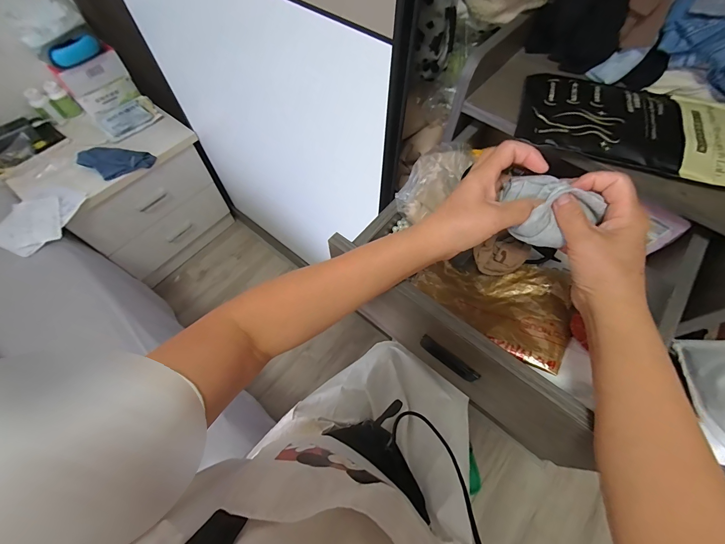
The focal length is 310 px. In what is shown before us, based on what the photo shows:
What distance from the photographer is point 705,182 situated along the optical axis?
1.177 ft

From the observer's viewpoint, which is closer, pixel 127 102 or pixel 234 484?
pixel 234 484

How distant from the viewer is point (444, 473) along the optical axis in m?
0.522

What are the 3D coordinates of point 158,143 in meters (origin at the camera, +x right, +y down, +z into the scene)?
(-0.696, -0.437, 1.058)

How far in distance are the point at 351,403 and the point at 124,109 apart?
47.32 inches

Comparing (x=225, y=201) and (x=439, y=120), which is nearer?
(x=439, y=120)

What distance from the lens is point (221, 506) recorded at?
0.740 feet

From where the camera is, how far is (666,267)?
1.374 feet

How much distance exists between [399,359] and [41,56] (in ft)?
4.179

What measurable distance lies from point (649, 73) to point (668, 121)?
0.127m

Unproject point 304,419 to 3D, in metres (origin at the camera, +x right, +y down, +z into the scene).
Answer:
(-0.105, 0.266, 0.560)

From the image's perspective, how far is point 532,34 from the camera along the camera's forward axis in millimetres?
507

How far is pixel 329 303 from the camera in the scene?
0.292 meters

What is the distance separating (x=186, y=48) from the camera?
0.885 meters

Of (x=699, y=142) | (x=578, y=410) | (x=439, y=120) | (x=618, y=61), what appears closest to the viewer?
(x=578, y=410)

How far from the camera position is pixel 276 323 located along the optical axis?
0.285 meters

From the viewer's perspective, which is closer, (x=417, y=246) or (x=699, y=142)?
(x=417, y=246)

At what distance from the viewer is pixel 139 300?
3.993 ft

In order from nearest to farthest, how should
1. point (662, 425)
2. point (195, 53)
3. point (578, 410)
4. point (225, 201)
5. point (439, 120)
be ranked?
point (662, 425), point (578, 410), point (439, 120), point (195, 53), point (225, 201)

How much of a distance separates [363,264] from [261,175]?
3.996 ft

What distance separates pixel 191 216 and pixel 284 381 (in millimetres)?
723

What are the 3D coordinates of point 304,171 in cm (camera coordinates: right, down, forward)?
(-26.8, -46.8, 144.8)

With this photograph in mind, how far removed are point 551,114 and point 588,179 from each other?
199mm
